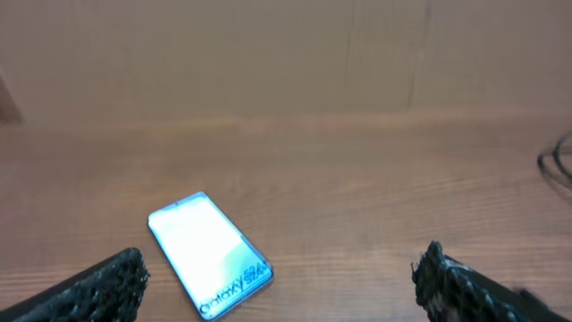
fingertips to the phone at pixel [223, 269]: 20.5 centimeters
